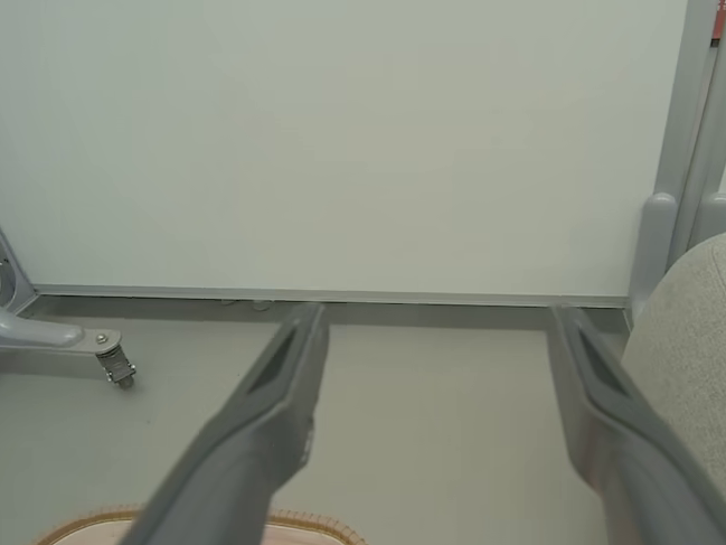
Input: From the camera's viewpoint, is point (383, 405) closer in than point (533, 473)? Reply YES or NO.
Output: NO
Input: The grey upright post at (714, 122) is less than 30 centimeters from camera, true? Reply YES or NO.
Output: NO
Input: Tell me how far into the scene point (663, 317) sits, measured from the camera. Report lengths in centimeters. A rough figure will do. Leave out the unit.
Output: 39
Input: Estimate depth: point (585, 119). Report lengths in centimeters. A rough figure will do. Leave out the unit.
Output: 62
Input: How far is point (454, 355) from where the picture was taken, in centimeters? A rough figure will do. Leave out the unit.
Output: 79
